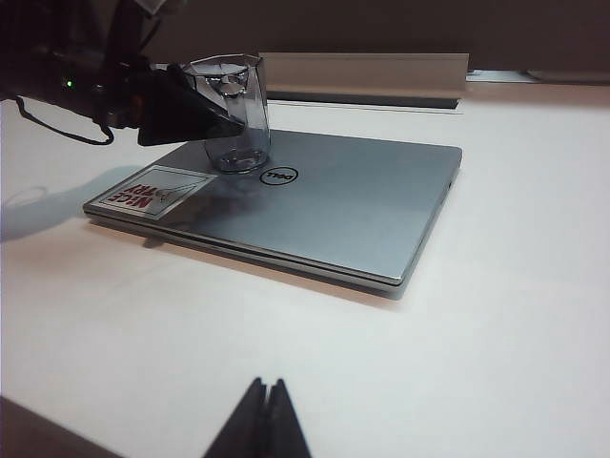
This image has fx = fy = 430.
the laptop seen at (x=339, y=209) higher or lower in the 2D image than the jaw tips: higher
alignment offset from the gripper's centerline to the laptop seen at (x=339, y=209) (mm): 29 right; 101 down
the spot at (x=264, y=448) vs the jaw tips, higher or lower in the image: lower
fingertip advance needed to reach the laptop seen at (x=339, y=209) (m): 0.27
